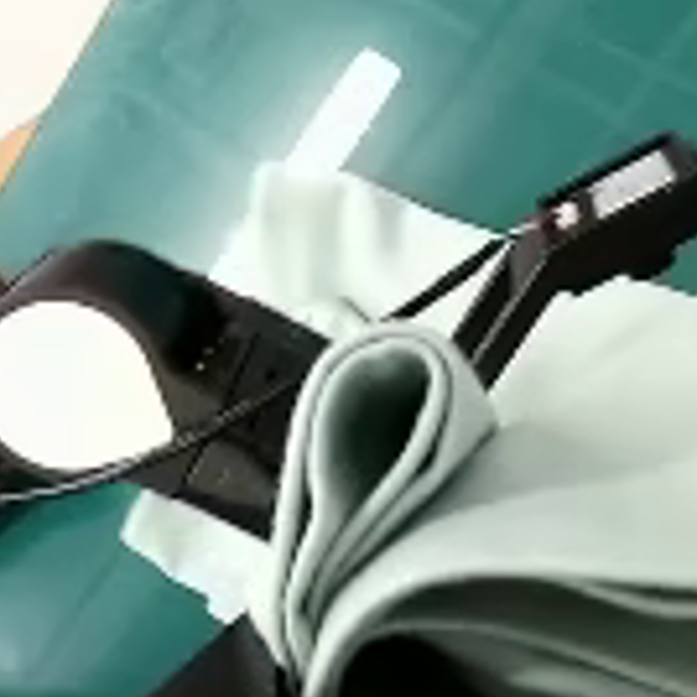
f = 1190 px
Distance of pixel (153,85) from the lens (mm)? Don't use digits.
Seven hundred forty-three millimetres.
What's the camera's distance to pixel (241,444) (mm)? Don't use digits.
Three hundred sixty-five millimetres.
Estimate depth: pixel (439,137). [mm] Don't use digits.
Five hundred eighty millimetres.
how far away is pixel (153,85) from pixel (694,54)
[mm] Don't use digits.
Three hundred fifty-three millimetres.
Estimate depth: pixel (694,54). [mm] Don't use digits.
Five hundred eight millimetres.
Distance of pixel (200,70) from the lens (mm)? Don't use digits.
Seven hundred seventeen millimetres.
